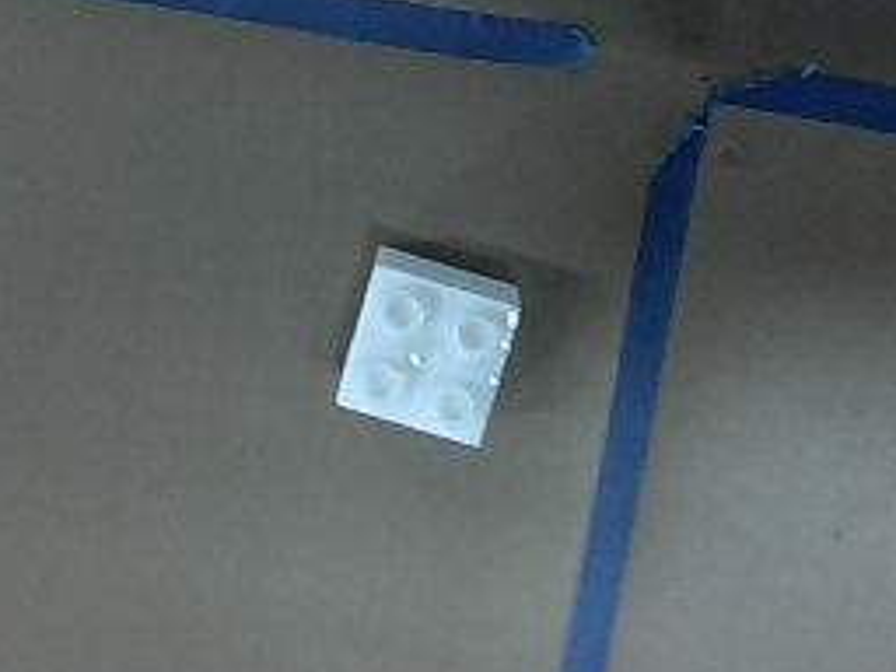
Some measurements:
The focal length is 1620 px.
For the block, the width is 1.3 inches.
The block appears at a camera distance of 13.4 inches.
